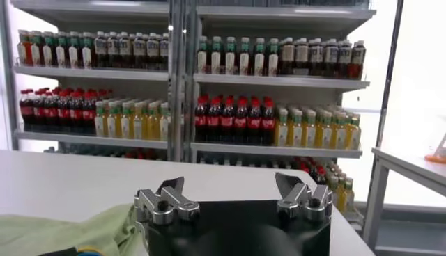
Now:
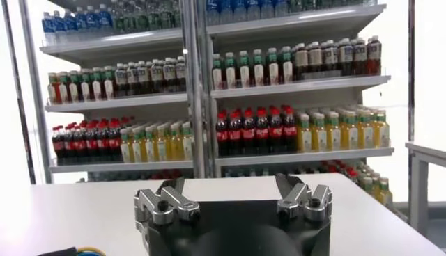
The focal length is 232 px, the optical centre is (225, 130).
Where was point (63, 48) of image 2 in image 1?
[38, 5]
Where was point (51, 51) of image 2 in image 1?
[25, 7]
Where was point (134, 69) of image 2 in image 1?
[115, 39]
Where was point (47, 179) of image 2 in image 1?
[13, 144]
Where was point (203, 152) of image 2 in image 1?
[180, 134]
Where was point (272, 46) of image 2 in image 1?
[260, 36]
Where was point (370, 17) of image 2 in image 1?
[359, 21]
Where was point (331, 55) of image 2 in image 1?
[317, 53]
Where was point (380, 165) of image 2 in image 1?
[347, 166]
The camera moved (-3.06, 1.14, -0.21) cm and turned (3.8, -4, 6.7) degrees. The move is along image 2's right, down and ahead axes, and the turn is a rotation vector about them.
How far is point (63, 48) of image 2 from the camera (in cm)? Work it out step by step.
Same point in image 1: (38, 5)
Lens distortion: small
With the camera's turn undone = (38, 5) rotated by (-3.8, 4, -6.7) degrees = (57, 50)
Disparity in x = 57 - 63 = -6 px, too small to triangulate
Estimated depth ≈ 132.1 cm
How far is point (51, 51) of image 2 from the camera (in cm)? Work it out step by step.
Same point in image 1: (25, 7)
Lens distortion: small
With the camera's turn undone = (25, 7) rotated by (-3.8, 4, -6.7) degrees = (46, 53)
Disparity in x = 46 - 51 = -5 px, too small to triangulate
Estimated depth ≈ 134.3 cm
